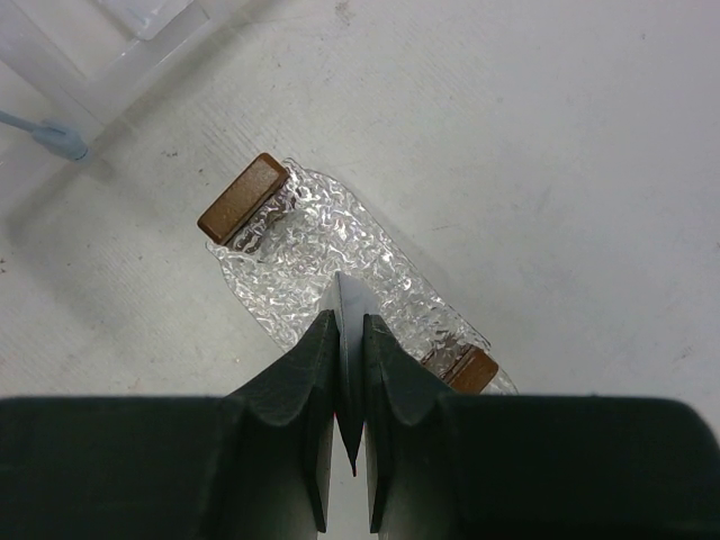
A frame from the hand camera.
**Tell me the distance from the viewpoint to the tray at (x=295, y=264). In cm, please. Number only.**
33.4

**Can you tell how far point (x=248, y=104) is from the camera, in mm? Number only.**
339

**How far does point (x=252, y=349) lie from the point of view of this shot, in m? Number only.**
0.334

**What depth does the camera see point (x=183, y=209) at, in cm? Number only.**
33.5

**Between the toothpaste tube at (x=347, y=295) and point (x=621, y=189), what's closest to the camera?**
toothpaste tube at (x=347, y=295)

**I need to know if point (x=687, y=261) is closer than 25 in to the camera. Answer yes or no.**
yes

